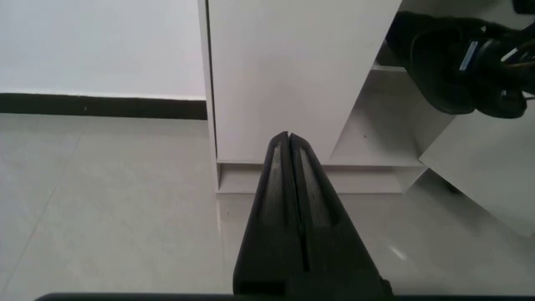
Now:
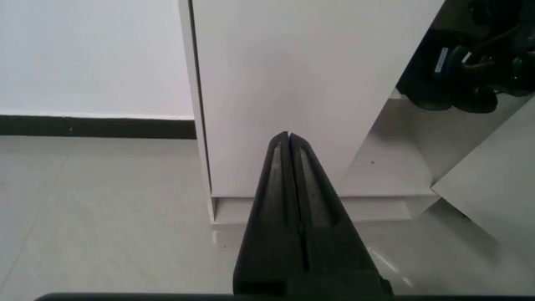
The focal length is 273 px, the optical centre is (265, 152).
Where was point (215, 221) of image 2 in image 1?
[219, 190]
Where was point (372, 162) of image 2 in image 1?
[364, 136]
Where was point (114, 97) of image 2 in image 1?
[127, 77]
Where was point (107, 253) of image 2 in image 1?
[121, 217]
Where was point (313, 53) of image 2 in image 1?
[309, 20]
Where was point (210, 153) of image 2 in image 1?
[219, 117]
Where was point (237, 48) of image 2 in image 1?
[246, 15]
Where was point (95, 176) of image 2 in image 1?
[109, 151]
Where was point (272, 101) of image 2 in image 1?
[274, 66]
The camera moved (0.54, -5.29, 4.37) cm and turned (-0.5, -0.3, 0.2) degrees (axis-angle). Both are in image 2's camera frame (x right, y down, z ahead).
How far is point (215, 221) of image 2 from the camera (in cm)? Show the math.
Match in image 1: (219, 190)
Lens distortion: small
Corrected for the turn = (219, 190) rotated by (0.5, 0.3, -0.2) degrees = (221, 188)
Disparity in y = 188 - 221 = -33 px
Pixels from centre = 188 - 152 = 36 px
Depth = (focal length * move down - pixels from centre * move ahead) / disparity = (273 * (-5.29) - 36 * 4.37) / (-33) = (-1444.17 - 157.32) / (-33) = -1601.49 / (-33) = 48.5 cm
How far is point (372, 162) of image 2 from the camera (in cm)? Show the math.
Match in image 1: (364, 136)
Lens distortion: small
Corrected for the turn = (364, 136) rotated by (0.5, 0.3, -0.2) degrees = (366, 133)
Disparity in y = 133 - 162 = -29 px
Pixels from centre = 133 - 152 = -19 px
Depth = (focal length * move down - pixels from centre * move ahead) / disparity = (273 * (-5.29) - (-19) * 4.37) / (-29) = (-1444.17 - (-83.03)) / (-29) = -1361.14 / (-29) = 46.9 cm
